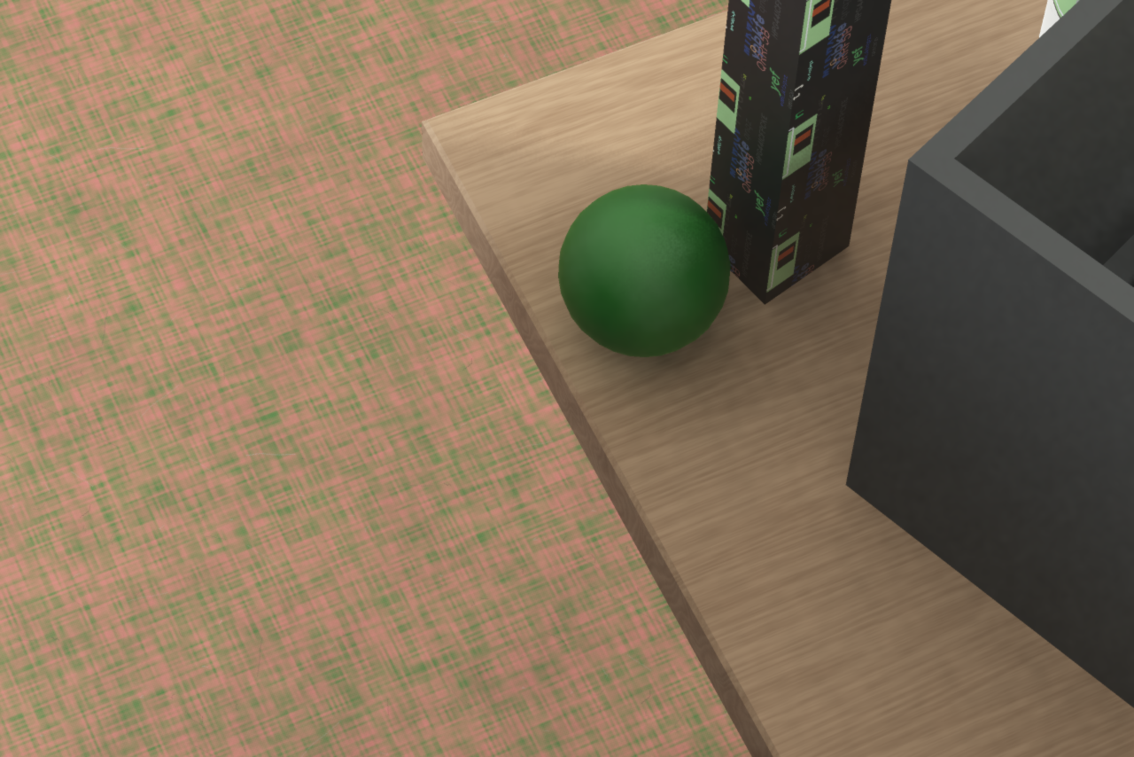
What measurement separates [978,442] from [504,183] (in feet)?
0.879

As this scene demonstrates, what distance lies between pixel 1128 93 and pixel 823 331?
17.6cm

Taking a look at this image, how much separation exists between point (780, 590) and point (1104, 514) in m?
0.152

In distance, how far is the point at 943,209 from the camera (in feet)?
3.621

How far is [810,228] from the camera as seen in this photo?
130.6 centimetres

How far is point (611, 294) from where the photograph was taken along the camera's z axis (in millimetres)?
1266

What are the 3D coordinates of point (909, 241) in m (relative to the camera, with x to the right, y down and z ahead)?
(0.120, -0.048, 1.133)

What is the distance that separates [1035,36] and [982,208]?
33.8cm

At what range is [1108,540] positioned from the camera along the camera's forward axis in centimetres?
116.8

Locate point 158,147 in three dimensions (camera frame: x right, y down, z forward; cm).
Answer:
(-29.0, -16.3, 229.0)

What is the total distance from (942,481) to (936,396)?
5.1 cm

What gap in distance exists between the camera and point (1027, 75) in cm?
112.0

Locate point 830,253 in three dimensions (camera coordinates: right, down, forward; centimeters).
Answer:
(10.9, -5.2, 133.8)

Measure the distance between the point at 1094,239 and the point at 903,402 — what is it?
0.145 metres

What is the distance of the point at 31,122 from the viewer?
7.541ft

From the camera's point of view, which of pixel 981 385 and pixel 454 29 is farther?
pixel 454 29

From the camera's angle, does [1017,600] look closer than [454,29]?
Yes

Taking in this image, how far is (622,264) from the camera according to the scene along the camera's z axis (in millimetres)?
1263

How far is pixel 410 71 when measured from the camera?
2331 millimetres

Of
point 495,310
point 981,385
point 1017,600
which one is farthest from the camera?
point 495,310

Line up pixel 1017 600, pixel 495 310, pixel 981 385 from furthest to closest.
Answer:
pixel 495 310 → pixel 1017 600 → pixel 981 385

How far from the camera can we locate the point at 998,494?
3.948ft

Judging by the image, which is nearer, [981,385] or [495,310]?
[981,385]
